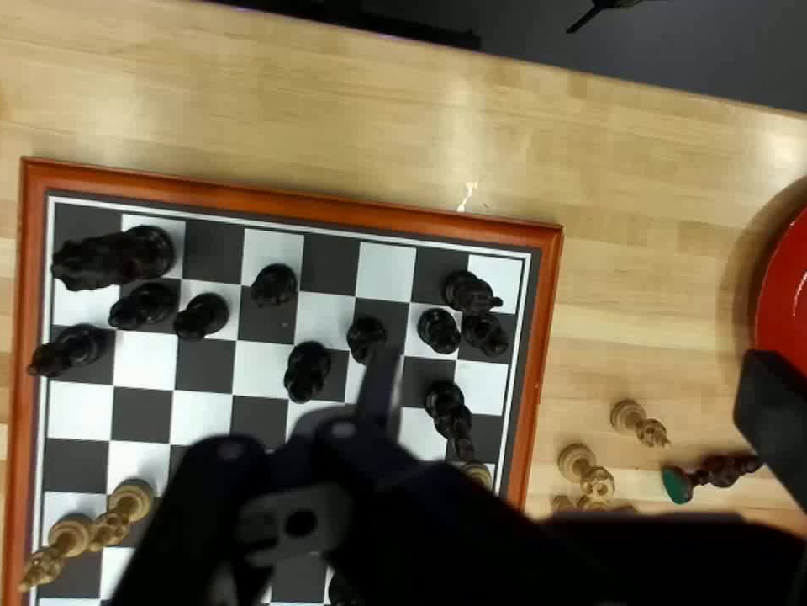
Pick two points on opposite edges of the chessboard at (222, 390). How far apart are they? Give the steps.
True size ~ 36.8 cm
Edges: (14, 381), (535, 406)
Size in pixels = sqrt((535 - 14)**2 + (406 - 381)**2) = 522 px
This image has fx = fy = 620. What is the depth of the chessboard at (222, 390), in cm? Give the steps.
Depth = focal length * true size / size in pixels = 620 * 36.8 / 522 = 43.7 cm
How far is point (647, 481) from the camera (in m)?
0.518
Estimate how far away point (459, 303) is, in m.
0.425
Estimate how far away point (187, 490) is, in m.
0.096
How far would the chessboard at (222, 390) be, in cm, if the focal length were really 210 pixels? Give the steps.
Depth = focal length * true size / size in pixels = 210 * 36.8 / 522 = 14.8 cm
